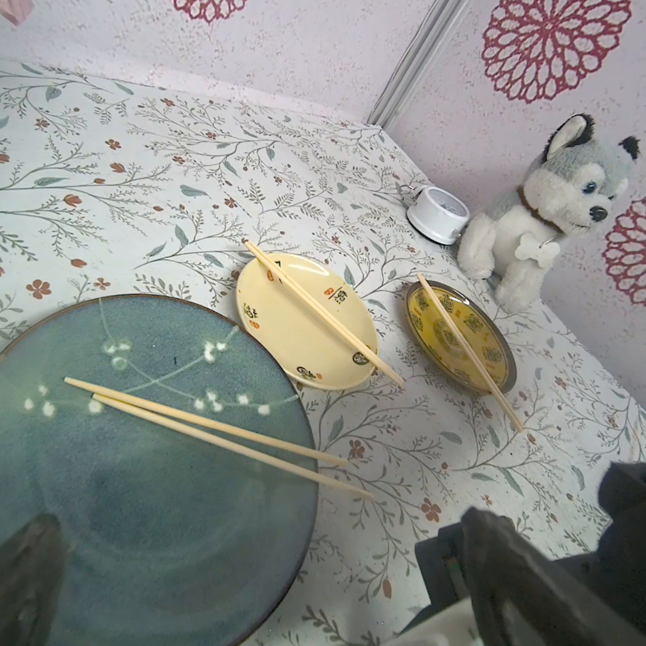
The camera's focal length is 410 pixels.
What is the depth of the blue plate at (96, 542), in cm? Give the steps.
True span: about 20.2 cm
Edges: (10, 343), (265, 620)
Span in the image = sqrt((265 - 10)^2 + (620 - 343)^2) = 377 px
Distance from the camera = focal length * true span / span in the image = 410 * 20.2 / 377 = 22.0 cm
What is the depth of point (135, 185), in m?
0.417
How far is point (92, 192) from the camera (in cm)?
38.8
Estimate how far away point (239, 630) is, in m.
0.209
